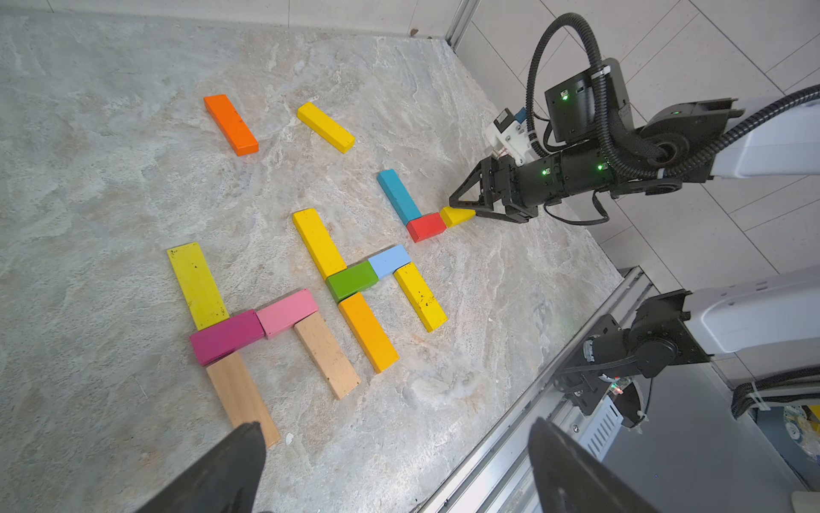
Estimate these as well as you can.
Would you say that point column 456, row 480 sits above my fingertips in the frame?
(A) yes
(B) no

B

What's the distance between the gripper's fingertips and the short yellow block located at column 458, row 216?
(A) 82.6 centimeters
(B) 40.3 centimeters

B

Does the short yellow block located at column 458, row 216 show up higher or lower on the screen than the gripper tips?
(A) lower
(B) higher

B

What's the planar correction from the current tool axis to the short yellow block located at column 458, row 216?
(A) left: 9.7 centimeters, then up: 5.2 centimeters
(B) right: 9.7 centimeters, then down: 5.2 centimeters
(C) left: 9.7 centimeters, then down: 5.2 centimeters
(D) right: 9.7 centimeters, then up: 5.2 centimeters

B

